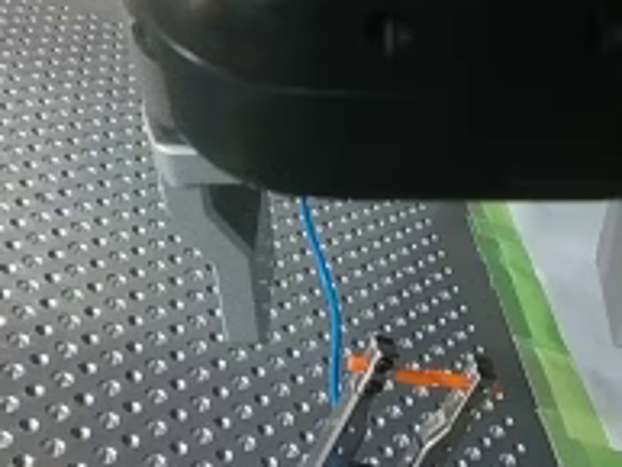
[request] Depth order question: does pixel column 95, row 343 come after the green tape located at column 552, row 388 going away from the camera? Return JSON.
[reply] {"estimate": false}
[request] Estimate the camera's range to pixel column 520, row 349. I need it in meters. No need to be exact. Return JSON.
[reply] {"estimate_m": 0.58}
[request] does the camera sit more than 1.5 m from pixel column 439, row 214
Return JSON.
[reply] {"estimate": false}
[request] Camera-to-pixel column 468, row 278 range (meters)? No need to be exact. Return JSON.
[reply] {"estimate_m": 0.63}
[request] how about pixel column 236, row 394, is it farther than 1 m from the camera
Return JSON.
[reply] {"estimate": false}
